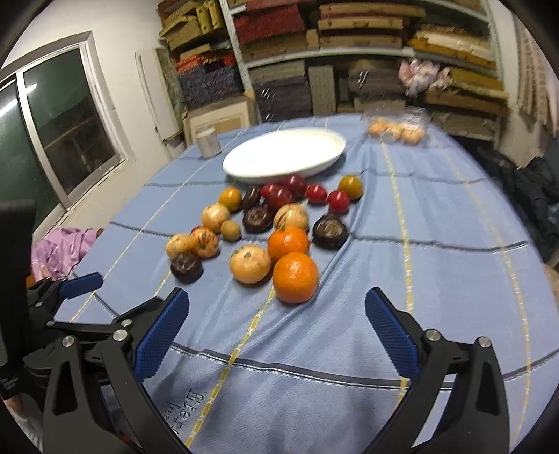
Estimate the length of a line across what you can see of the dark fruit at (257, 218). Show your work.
True span ≈ 3.9 cm
Edge pixels: (257, 206), (257, 233)
Apparent span = 233 − 206 = 27 px
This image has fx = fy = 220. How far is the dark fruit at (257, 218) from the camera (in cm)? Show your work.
Depth = focal length × true span / apparent span = 220 × 3.9 / 27 = 31.8 cm
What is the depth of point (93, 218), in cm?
99.8
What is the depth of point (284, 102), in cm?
132.0
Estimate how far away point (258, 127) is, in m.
0.719
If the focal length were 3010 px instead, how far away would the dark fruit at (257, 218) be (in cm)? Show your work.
Depth = focal length × true span / apparent span = 3010 × 3.9 / 27 = 434.8 cm
